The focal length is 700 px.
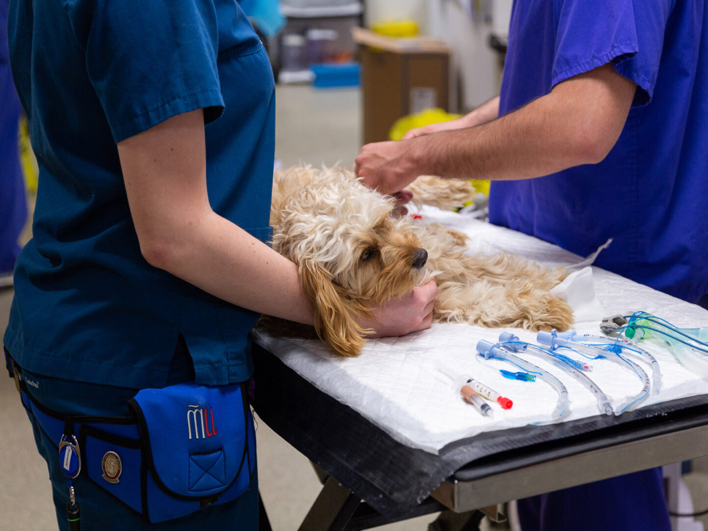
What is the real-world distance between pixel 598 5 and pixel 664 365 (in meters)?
0.65

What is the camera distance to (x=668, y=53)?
1.40 metres

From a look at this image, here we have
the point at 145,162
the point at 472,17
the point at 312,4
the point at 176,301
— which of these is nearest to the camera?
the point at 145,162

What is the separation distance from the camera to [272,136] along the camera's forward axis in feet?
3.62

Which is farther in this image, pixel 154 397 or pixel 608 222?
pixel 608 222

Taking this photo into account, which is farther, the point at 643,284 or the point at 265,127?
the point at 643,284

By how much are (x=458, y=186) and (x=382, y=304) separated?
0.82 metres

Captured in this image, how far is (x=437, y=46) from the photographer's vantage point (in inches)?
222

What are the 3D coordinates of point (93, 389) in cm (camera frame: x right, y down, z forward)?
(-38, 18, 104)

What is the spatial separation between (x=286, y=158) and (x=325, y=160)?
1.60 feet

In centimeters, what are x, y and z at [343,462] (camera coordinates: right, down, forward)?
(-1, 27, 97)

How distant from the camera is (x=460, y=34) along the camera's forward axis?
584cm

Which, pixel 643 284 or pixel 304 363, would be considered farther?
pixel 643 284

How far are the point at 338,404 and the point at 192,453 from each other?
229mm

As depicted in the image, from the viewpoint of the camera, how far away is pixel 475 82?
5301 millimetres

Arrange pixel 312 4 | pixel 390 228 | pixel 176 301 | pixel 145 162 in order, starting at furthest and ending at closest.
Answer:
1. pixel 312 4
2. pixel 390 228
3. pixel 176 301
4. pixel 145 162

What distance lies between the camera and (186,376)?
1.07 m

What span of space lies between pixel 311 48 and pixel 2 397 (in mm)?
8237

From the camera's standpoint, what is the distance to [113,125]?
864 mm

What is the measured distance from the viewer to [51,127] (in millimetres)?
992

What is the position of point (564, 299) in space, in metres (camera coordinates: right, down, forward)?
(0.40, 0.06, 1.34)

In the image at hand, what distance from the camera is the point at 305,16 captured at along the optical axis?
10.4m

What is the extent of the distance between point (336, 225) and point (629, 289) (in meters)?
0.61
